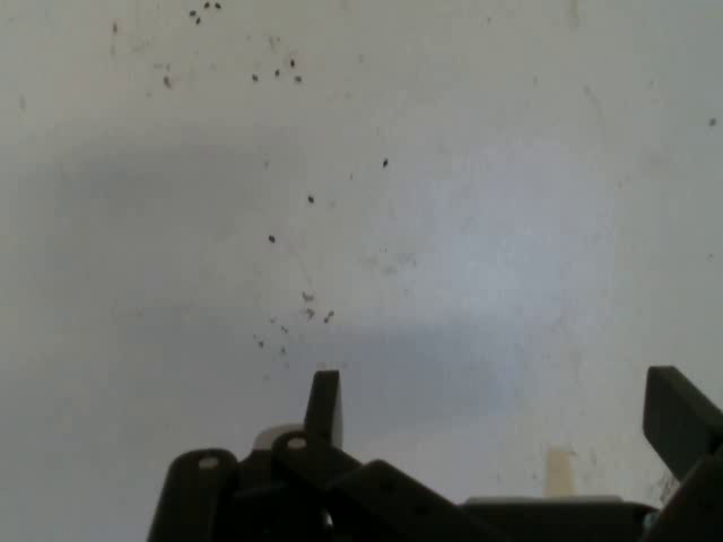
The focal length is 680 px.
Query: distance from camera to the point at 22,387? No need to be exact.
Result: roughly 11 in
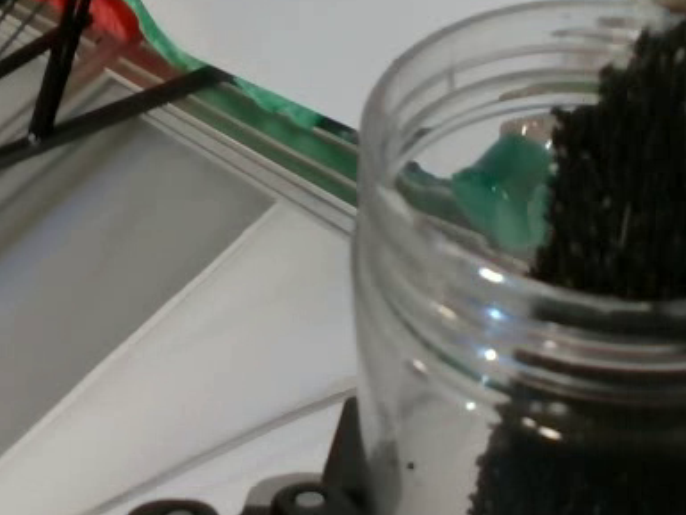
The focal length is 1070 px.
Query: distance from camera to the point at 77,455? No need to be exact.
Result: roughly 33 in
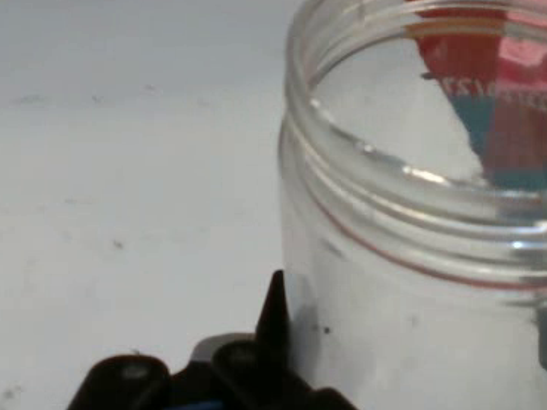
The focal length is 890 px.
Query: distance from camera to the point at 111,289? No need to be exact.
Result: roughly 21 in
